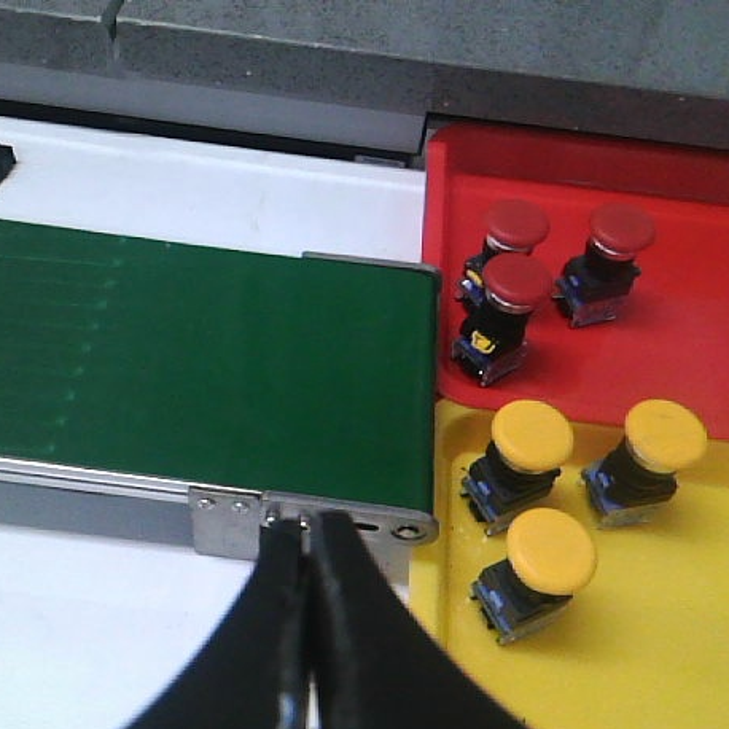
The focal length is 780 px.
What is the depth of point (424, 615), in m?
0.365
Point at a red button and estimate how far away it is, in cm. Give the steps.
Location: (518, 223)
Endpoints: (486, 224), (548, 224)
Size in pixels = 548 - 486 = 62 px
Physical size ≈ 3.6 cm
Depth = focal length * physical size / size in pixels = 780 * 3.6 / 62 = 45.3 cm
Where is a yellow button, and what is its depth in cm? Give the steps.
Location: (553, 553)
Endpoints: (508, 551), (594, 551)
Size in pixels = 594 - 508 = 86 px
Physical size ≈ 3.6 cm
Depth = focal length * physical size / size in pixels = 780 * 3.6 / 86 = 32.7 cm
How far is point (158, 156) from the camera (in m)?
0.594
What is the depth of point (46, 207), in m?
0.555
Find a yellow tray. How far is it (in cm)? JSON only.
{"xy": [683, 659], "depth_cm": 38.2}
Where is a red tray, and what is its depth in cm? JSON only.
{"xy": [715, 333], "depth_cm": 51.0}
